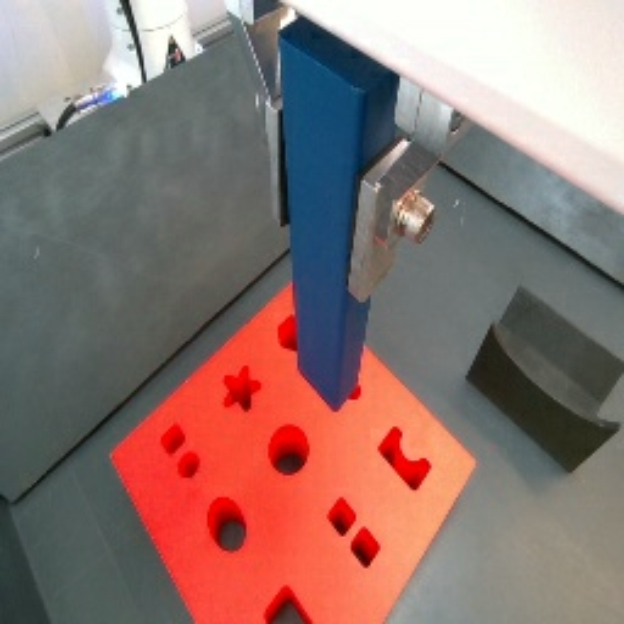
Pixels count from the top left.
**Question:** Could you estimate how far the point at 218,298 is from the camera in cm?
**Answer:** That's 46.3 cm.

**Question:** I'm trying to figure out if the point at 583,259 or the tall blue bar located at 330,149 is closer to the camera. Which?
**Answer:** The tall blue bar located at 330,149 is closest.

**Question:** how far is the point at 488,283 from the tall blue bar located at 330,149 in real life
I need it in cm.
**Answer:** Straight line: 44.1 cm.

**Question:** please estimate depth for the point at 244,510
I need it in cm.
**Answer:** Looks like 31.3 cm.

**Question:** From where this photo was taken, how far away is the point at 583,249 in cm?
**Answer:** I'd estimate 50.5 cm.

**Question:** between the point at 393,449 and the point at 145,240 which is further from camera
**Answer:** The point at 145,240, it's more distant.

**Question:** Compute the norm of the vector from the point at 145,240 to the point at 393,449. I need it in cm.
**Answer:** My estimate is 30.7 cm.

